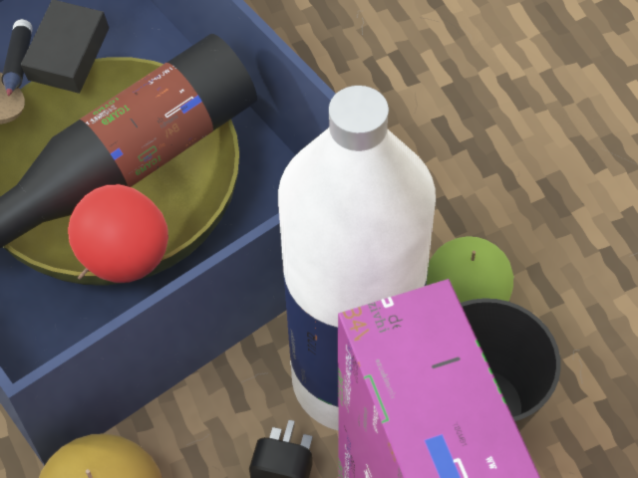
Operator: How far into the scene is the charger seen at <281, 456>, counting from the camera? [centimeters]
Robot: about 83.6 cm
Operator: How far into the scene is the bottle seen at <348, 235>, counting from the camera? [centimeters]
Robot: about 67.8 cm
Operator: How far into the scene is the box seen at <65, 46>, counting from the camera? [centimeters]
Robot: about 95.4 cm
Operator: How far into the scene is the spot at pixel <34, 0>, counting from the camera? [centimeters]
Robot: about 109.6 cm
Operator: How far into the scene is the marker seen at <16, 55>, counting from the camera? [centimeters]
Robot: about 96.8 cm
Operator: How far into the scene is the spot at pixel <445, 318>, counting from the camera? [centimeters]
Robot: about 60.8 cm
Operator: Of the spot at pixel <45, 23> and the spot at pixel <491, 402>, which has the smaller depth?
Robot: the spot at pixel <491, 402>
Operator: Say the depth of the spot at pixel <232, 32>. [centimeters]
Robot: about 97.2 cm
